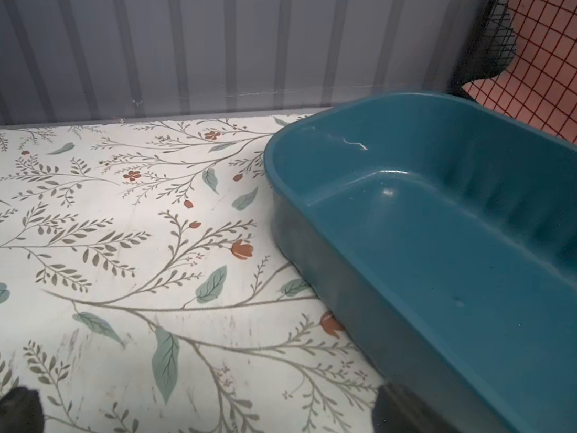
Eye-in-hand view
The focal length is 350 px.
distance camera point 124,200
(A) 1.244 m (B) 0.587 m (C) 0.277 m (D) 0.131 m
C
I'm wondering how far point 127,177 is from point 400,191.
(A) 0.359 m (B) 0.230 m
B
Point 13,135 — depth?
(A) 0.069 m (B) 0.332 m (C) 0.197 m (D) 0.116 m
B
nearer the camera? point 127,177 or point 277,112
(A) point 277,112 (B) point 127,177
B
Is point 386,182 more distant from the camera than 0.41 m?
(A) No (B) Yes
A
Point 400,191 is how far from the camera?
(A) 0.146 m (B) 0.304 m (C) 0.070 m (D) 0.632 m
B
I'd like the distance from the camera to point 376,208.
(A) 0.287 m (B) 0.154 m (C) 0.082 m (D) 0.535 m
A
